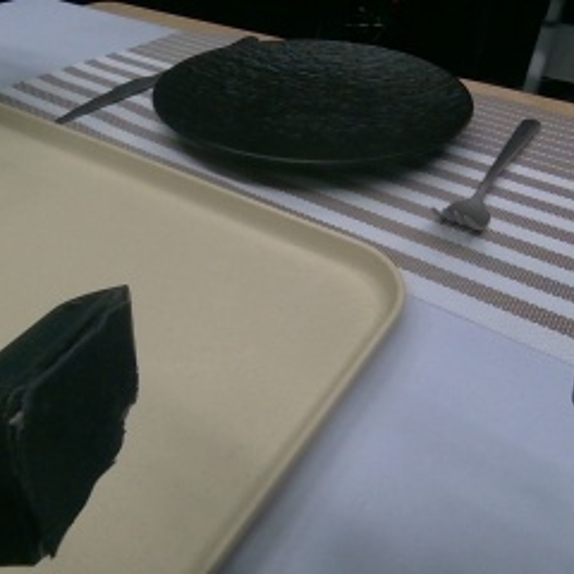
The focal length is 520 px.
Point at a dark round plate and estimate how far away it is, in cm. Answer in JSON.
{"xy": [295, 101], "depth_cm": 36.3}
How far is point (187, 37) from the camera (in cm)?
50.1
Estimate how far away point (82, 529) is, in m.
0.149
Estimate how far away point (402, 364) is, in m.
0.199
